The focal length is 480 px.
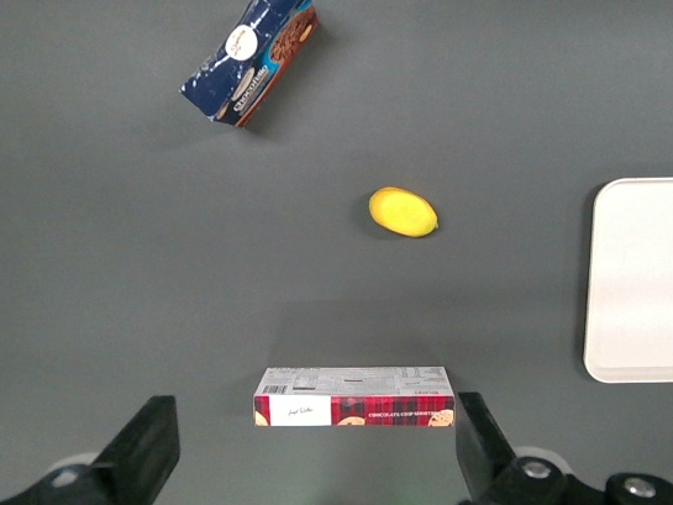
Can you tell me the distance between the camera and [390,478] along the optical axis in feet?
2.200

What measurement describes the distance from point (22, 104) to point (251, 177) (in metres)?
0.290

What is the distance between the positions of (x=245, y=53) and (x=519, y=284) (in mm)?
424

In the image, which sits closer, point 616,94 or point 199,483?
point 616,94

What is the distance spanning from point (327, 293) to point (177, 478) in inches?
13.60

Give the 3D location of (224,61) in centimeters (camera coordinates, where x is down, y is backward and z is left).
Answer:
(-18.6, -46.1, 10.9)

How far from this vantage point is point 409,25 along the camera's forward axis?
54.6 centimetres

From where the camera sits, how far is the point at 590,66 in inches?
21.52

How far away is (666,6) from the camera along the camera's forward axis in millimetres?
529

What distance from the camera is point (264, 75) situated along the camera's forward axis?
20.04 inches

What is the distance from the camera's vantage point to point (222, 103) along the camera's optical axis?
0.472m

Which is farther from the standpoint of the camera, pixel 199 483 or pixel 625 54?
pixel 199 483

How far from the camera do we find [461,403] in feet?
0.449

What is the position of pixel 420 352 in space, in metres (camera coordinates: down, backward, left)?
(0.132, -0.633, -0.111)

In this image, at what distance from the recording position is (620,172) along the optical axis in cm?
56.8

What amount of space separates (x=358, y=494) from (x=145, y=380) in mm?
335

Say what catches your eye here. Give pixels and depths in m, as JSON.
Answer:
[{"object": "red cookie box", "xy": [353, 396], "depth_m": 0.554}]

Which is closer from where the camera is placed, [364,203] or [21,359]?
[364,203]
